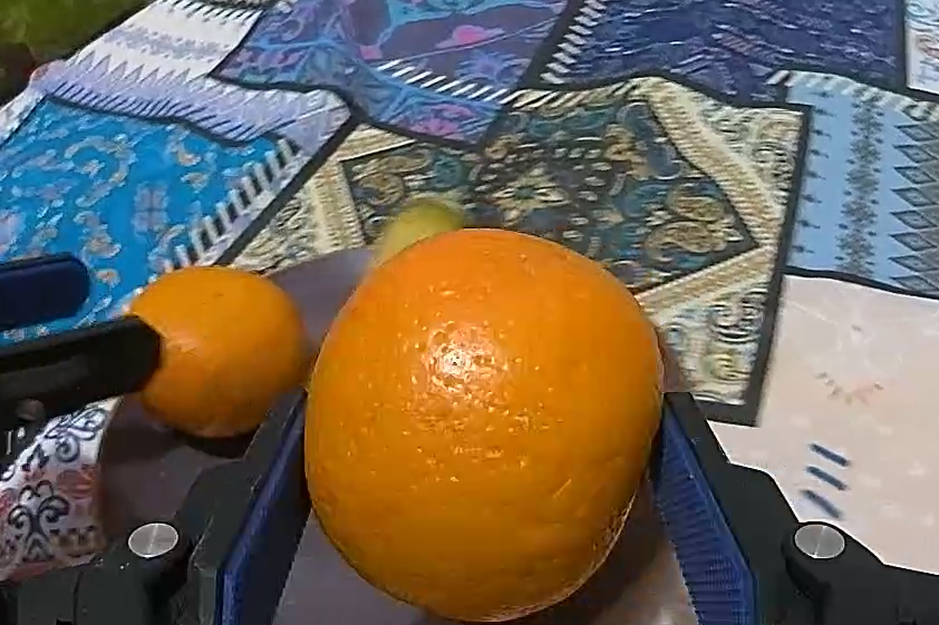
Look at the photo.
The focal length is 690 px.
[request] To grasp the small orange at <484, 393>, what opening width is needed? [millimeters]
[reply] 54
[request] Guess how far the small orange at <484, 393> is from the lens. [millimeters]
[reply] 93
